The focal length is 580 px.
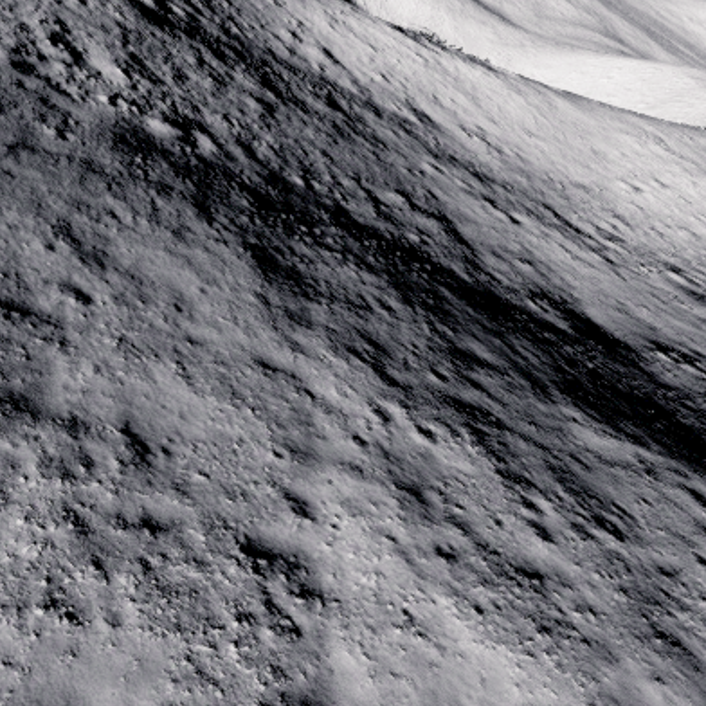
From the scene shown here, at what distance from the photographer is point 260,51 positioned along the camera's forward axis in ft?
96.0

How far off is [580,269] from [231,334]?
1740 cm

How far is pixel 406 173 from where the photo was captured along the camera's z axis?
83.5 ft

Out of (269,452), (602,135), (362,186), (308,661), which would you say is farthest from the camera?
(602,135)

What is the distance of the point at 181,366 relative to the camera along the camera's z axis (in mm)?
10084

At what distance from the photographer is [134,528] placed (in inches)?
289

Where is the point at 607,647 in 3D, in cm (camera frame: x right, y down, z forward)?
(365, 422, 763)

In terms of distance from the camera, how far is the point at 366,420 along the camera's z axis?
10508mm

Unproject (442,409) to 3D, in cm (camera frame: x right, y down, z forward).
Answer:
(182, 118, 1147)

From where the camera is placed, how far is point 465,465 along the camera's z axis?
1021cm

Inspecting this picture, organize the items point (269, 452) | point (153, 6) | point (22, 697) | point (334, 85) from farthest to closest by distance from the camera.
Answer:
point (334, 85) > point (153, 6) > point (269, 452) > point (22, 697)

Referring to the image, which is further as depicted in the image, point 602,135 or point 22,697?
point 602,135

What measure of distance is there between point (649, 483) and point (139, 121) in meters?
16.6

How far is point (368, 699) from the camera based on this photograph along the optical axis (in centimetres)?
632

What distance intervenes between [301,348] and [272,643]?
630cm

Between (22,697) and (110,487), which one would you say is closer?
(22,697)

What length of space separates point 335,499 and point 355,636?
223 centimetres

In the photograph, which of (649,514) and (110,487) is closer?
(110,487)

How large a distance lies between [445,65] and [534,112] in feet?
22.5

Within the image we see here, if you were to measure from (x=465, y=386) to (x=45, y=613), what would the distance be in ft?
29.1

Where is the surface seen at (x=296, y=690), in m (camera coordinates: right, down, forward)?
(-0.64, 3.84, 6.22)

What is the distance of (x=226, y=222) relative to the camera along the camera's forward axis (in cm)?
1505

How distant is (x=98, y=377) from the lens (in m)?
9.28
